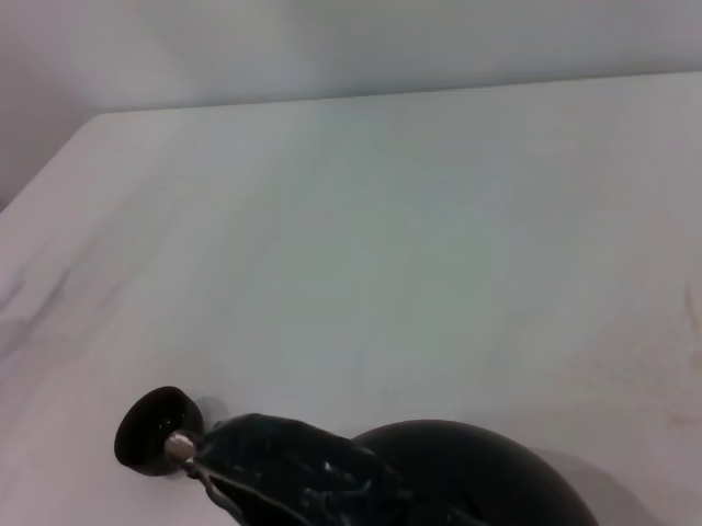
Input: The teacup closer than 1000 millimetres to the lens?
Output: Yes.
